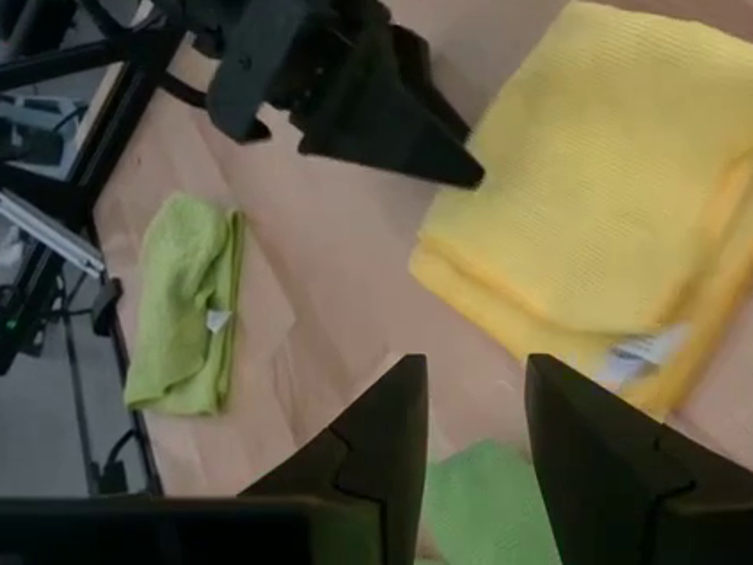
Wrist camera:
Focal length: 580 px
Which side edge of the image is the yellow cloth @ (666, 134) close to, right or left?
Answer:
Right
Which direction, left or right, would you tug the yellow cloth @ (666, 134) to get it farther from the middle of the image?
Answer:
Right
